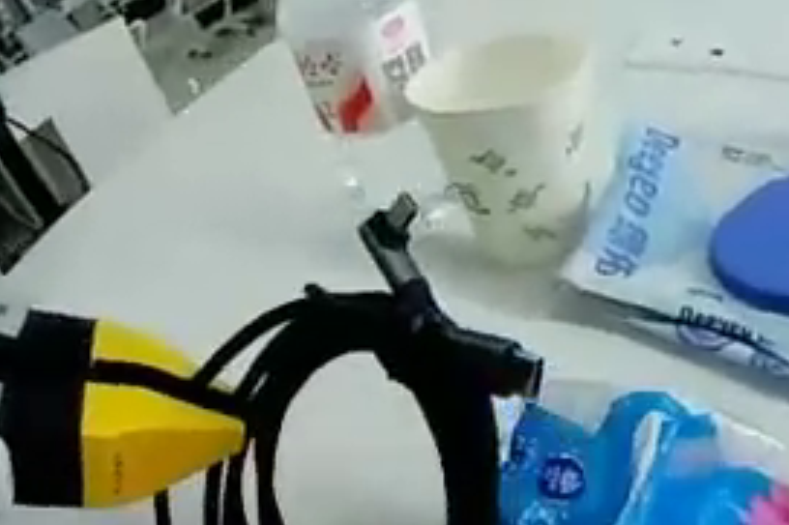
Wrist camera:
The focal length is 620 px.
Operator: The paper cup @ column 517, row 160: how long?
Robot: My estimate is 9.9 centimeters.
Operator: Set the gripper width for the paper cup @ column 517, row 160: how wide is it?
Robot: About 5.9 centimeters across.
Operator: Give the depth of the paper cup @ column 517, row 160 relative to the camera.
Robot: That's 23.3 centimeters.
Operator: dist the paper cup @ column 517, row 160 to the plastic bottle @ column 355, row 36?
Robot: About 8.8 centimeters.
